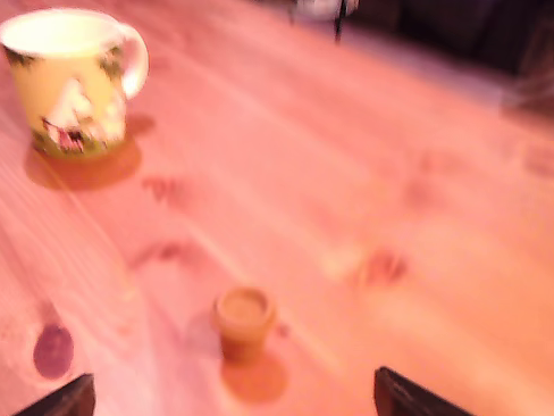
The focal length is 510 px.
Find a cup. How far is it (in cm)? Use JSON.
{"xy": [77, 63], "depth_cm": 33.7}
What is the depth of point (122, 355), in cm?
23.9
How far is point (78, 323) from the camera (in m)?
0.252
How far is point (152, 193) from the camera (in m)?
0.329
